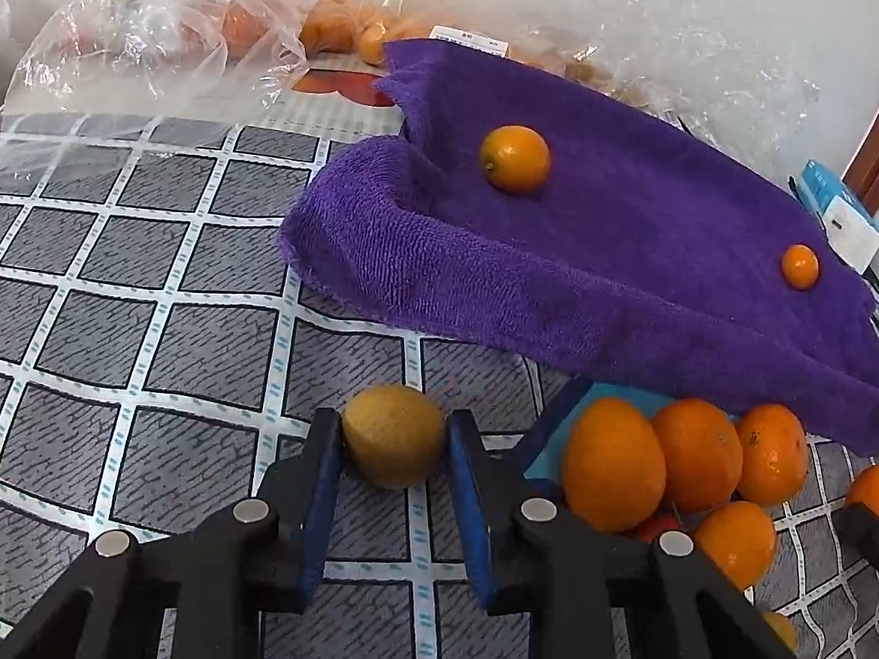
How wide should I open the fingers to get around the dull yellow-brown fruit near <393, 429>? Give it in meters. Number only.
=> 0.025
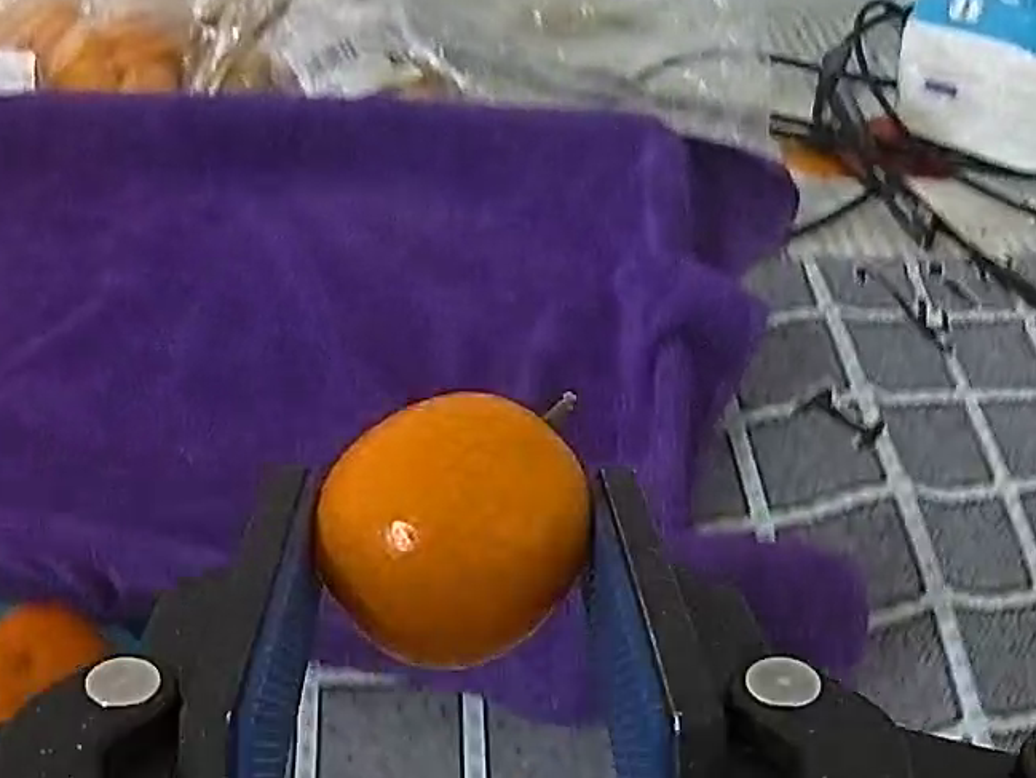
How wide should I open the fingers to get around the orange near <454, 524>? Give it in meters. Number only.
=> 0.030
